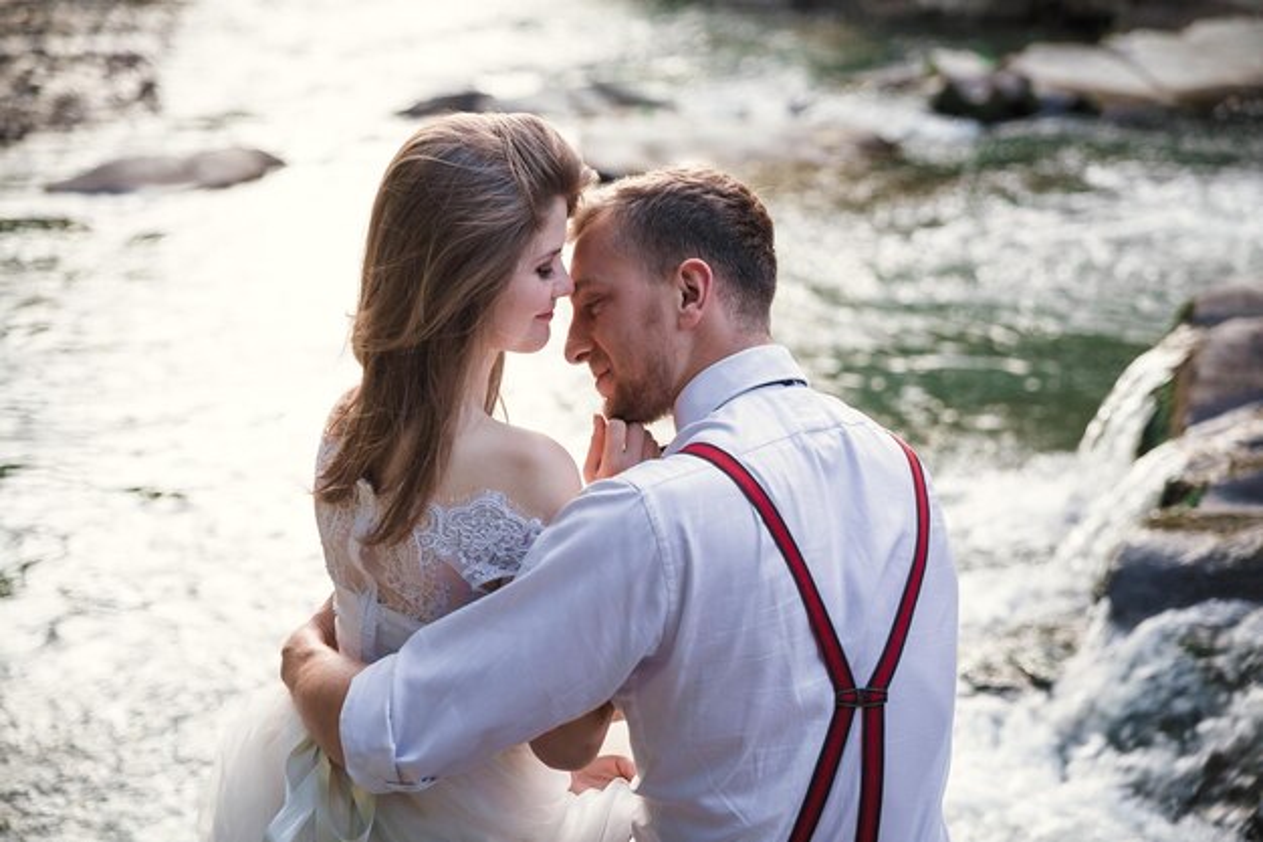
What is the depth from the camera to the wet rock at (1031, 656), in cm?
417.2
